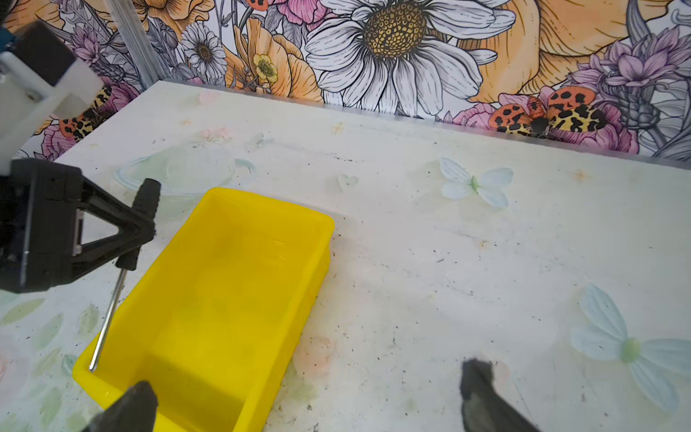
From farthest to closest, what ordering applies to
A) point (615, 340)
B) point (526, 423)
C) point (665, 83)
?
point (665, 83), point (615, 340), point (526, 423)

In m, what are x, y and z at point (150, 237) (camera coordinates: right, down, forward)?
(-0.164, 0.017, 0.241)

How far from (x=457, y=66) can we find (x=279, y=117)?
1.088 ft

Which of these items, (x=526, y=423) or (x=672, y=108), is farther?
(x=672, y=108)

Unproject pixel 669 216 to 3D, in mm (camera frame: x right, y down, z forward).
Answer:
(401, 0, 443)

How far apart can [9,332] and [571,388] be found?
65.3cm

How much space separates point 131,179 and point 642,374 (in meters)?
0.730

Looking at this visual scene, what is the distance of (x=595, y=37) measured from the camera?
45.4cm

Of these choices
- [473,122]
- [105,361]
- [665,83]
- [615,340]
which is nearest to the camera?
[105,361]

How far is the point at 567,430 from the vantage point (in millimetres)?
301

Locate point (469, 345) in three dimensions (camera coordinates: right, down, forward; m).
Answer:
(0.128, 0.129, 0.345)

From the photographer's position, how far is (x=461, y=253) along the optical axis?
0.415 meters

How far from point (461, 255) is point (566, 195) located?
182 mm

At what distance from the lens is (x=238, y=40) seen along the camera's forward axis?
2.112 ft

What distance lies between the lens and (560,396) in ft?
1.041

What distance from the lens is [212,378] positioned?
0.319 m

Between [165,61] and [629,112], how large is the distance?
94.9 centimetres

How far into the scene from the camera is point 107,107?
0.702 m

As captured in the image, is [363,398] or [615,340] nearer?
[363,398]

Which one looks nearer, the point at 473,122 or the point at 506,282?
the point at 506,282

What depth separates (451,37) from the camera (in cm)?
50.8

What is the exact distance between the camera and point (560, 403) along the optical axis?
1.030 feet

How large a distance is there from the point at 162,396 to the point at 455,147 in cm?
52.4
